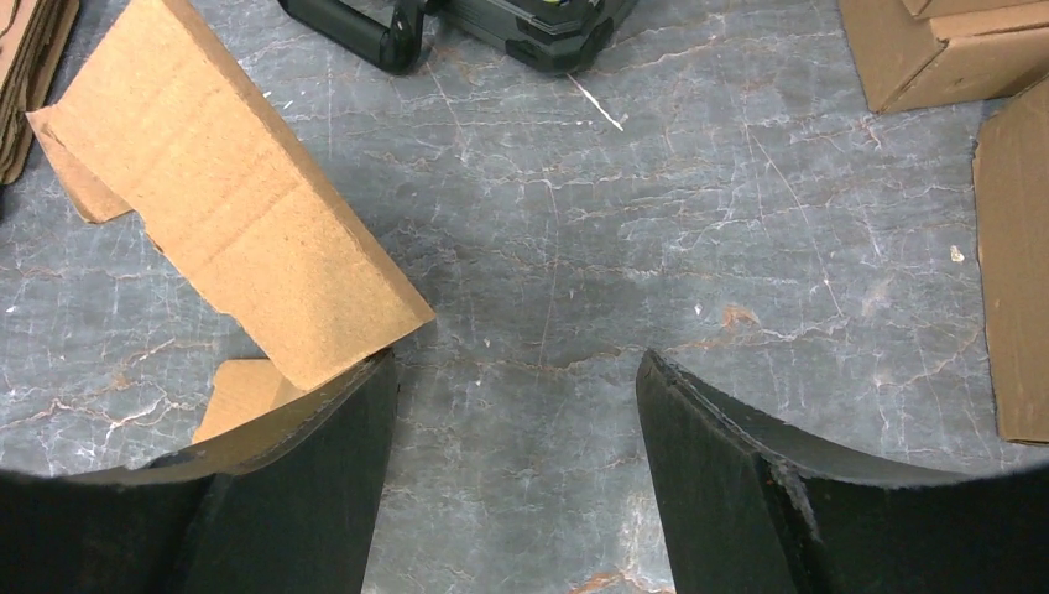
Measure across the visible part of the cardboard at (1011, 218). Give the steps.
True span ≈ 17.8 cm
Edge pixels: (1011, 100), (1011, 439)
Span in pixels = 439 − 100 = 339 px
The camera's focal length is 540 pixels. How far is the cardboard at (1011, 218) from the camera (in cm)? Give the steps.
Distance from the camera = focal length × true span ÷ span in pixels = 540 × 17.8 ÷ 339 = 28.4 cm
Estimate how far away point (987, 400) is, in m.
0.28
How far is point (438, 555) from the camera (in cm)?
29.5
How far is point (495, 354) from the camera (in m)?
0.32
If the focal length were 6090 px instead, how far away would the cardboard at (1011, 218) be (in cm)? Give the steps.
Distance from the camera = focal length × true span ÷ span in pixels = 6090 × 17.8 ÷ 339 = 319.8 cm
